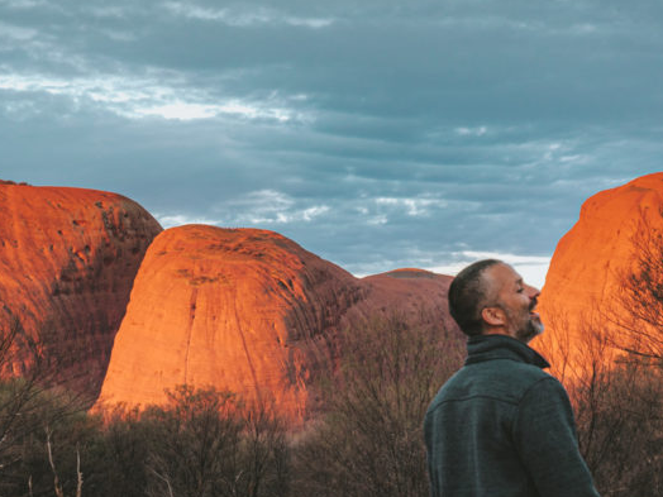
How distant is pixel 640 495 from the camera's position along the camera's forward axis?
18.8m

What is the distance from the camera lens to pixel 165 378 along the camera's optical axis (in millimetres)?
44323

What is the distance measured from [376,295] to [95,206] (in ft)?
48.8

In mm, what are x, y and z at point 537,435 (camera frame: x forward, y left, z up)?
(3011, -555, -515)

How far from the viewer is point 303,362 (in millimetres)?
44968

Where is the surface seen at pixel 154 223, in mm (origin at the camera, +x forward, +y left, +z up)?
(57876, 9489, 1332)

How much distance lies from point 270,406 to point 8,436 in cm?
3273

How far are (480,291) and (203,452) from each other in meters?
22.6

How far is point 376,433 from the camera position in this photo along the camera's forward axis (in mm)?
18106

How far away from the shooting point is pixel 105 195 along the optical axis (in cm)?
5644

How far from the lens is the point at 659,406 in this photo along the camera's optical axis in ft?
57.1

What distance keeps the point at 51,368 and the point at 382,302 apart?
42233 mm

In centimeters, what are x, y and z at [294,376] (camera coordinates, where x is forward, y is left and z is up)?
(4452, 157, -528)

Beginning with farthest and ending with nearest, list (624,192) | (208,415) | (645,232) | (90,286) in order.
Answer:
1. (90,286)
2. (624,192)
3. (208,415)
4. (645,232)

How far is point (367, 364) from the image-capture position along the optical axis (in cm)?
2134

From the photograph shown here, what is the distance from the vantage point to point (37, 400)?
10.8 meters

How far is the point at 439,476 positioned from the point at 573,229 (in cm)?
4178

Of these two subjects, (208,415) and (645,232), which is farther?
(208,415)

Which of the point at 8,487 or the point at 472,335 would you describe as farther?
the point at 8,487

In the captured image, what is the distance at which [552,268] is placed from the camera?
1718 inches

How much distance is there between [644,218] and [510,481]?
1810 cm

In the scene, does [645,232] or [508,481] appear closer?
[508,481]

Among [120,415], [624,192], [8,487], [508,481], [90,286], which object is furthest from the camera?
[90,286]
